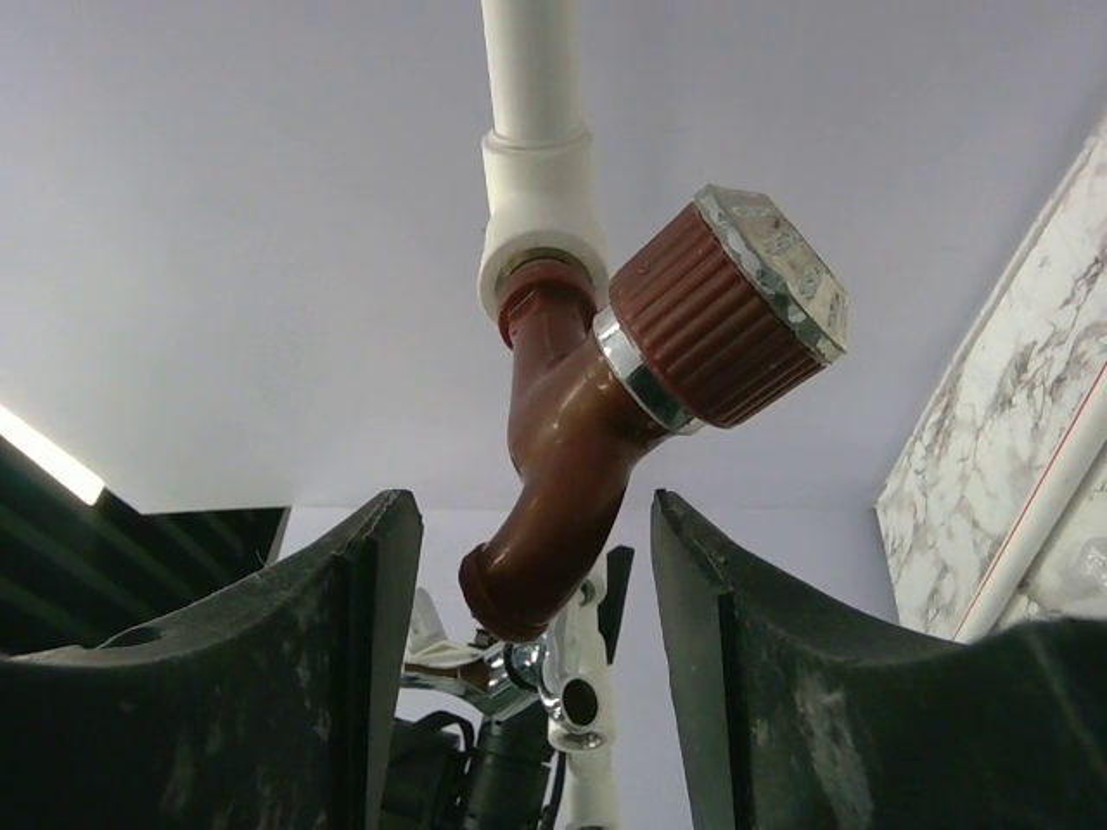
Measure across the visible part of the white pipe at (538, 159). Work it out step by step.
True span ≈ 3.2 cm
Endpoints: (485, 159), (592, 159)
Span in pixels = 592 − 485 = 107 px
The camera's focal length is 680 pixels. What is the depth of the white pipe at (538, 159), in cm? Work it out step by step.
Distance from the camera = focal length × true span ÷ span in pixels = 680 × 3.2 ÷ 107 = 20.3 cm
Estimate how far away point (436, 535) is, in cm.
107.9
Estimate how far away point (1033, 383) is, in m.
0.592
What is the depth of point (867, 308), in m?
0.702
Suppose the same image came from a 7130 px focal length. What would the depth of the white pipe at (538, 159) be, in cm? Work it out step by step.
Distance from the camera = focal length × true span ÷ span in pixels = 7130 × 3.2 ÷ 107 = 213.2 cm
